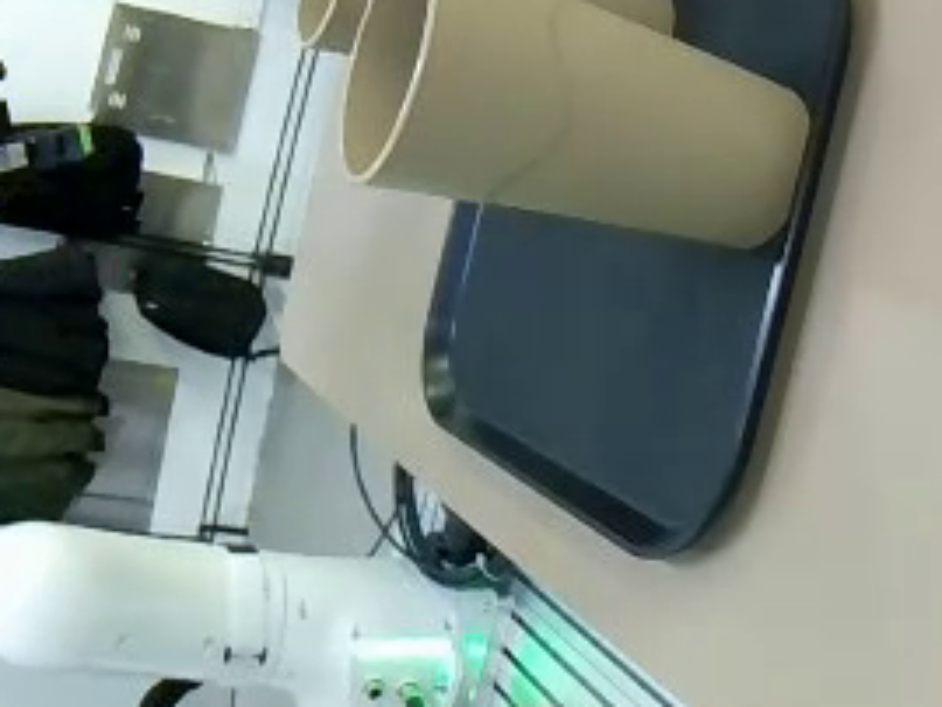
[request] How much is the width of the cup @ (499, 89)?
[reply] 7.3 cm.
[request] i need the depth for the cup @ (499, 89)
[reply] 38.8 cm.
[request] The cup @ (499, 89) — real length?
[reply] 16.9 cm.
